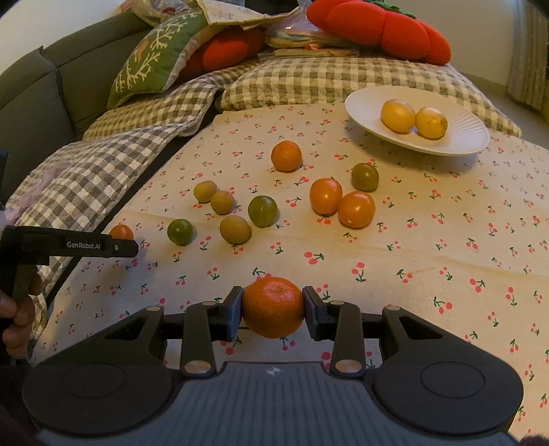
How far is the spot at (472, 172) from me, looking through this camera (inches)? Looks like 9.7 in.
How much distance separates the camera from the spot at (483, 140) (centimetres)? Close to 22.5 cm.
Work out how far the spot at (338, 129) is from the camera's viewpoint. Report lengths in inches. It's 13.9 in away.
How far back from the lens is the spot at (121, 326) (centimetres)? 7.1 cm from the camera.
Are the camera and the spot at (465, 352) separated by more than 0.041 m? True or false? True
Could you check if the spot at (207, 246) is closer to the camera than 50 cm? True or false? True
